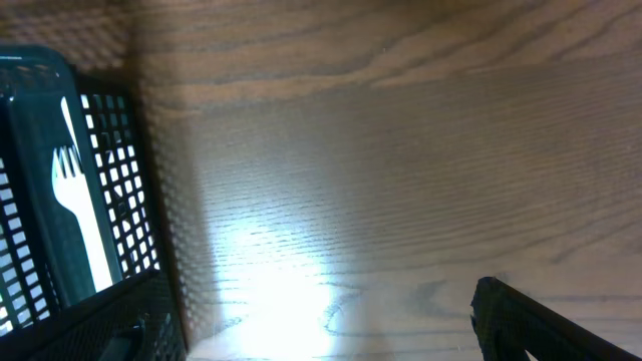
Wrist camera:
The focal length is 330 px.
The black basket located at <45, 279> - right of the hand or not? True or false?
False.

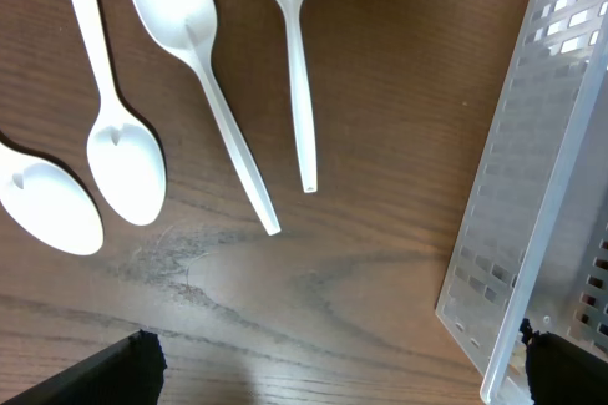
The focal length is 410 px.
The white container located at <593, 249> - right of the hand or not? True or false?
True.

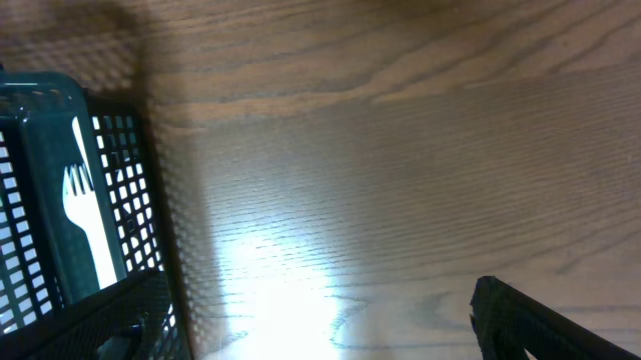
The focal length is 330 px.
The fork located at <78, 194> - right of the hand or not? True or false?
False.

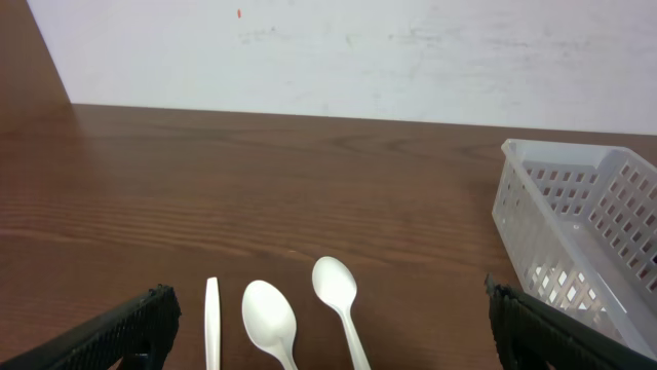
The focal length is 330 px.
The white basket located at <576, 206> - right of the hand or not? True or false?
True.

